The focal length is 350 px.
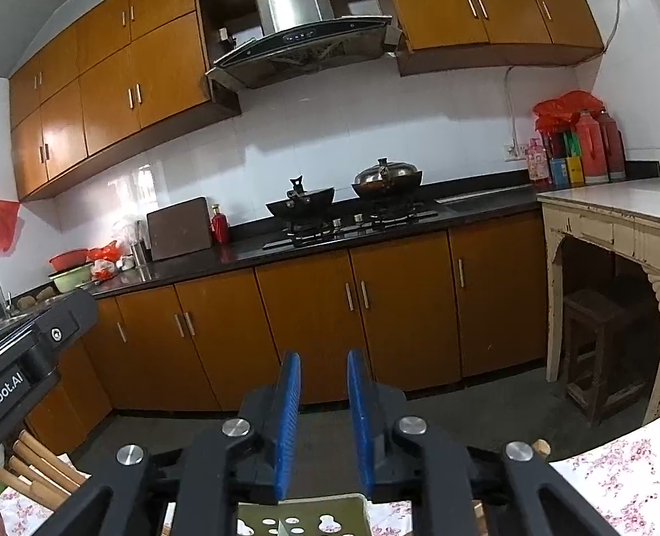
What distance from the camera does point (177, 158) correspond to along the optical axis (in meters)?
1.855

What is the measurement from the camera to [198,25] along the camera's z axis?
1.304 metres

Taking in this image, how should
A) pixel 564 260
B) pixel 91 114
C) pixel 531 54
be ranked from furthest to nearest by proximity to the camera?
1. pixel 91 114
2. pixel 531 54
3. pixel 564 260

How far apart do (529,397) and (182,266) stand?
166.5cm

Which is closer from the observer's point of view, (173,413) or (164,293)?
(164,293)

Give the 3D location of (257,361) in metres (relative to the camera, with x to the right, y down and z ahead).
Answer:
(-0.314, 0.404, 1.456)

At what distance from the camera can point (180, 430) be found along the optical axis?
1.501m

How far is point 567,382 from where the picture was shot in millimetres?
1092

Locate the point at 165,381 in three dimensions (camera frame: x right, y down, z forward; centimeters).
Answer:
(-82.1, 56.8, 154.5)

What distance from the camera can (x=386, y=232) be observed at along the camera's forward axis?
4.172ft

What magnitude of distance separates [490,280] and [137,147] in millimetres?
1941

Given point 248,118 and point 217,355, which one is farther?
point 248,118

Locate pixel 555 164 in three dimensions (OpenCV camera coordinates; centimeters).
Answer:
(117.3, -54.1, 148.6)

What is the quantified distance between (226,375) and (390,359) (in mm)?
734

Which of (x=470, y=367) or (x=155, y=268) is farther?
(x=155, y=268)

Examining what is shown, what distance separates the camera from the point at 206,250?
5.975 feet

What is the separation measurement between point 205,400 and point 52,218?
1835 mm

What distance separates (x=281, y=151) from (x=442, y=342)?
1250mm

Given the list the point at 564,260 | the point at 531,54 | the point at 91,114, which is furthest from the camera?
the point at 91,114

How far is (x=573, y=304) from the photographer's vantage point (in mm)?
986

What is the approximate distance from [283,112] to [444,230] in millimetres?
1083

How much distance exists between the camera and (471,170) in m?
1.708

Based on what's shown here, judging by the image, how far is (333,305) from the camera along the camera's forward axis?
1360 millimetres
